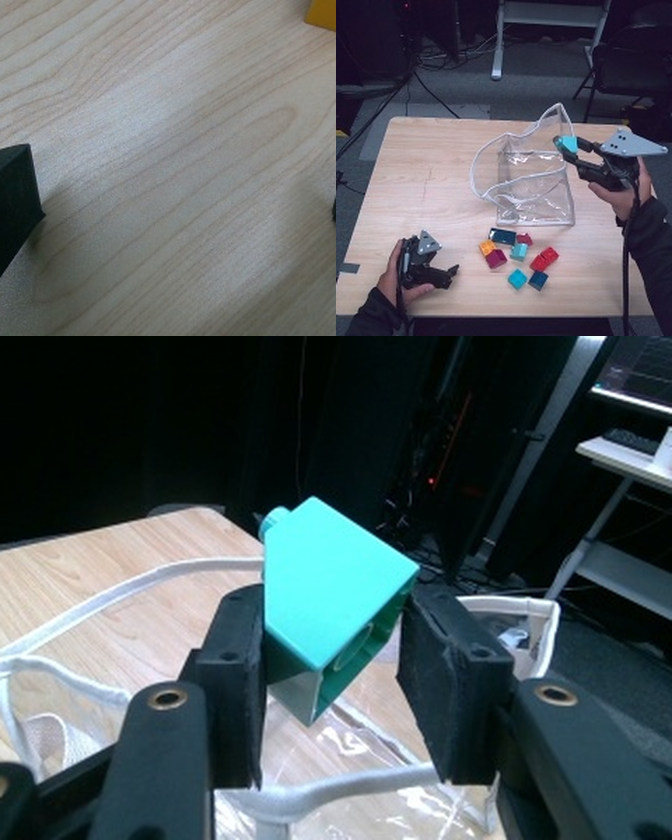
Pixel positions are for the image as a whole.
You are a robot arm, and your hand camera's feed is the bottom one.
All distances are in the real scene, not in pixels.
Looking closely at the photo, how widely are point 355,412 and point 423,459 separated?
0.62 meters

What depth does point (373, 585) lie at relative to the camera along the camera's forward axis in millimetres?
93

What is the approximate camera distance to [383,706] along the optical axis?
1.458ft

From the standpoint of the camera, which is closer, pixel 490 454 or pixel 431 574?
pixel 490 454

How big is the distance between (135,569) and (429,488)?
70.42 inches

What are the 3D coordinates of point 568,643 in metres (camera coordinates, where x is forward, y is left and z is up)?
(1.897, -0.920, -0.222)

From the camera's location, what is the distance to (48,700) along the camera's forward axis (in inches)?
8.69

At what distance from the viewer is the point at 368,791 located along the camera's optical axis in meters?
0.15

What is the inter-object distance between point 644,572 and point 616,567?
83mm

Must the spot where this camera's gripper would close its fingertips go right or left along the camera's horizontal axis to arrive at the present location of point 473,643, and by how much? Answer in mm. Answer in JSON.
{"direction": "right", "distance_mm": 23}

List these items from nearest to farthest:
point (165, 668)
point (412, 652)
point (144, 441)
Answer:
point (412, 652), point (165, 668), point (144, 441)

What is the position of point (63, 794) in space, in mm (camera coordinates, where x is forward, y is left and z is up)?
(56, 35, -27)

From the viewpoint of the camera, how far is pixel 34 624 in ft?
1.36

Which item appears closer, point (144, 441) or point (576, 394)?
point (144, 441)

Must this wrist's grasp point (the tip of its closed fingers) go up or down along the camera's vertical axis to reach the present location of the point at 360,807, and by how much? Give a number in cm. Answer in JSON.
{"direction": "down", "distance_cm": 16.5}

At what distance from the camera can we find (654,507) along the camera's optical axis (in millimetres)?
1731

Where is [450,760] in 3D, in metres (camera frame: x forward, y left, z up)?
(0.078, -0.019, -0.029)

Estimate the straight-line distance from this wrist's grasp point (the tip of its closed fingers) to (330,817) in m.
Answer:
0.28

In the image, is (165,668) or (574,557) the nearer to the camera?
(165,668)

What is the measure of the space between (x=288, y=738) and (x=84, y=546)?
0.35 meters

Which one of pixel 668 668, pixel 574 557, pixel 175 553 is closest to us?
pixel 175 553

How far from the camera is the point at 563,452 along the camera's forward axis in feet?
6.03

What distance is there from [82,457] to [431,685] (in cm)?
146.7

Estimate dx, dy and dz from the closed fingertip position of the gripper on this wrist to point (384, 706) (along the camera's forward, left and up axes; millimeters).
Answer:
(332, -47, -108)

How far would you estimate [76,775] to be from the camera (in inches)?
2.27

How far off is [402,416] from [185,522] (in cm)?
103.6

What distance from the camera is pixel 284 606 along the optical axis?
90 millimetres
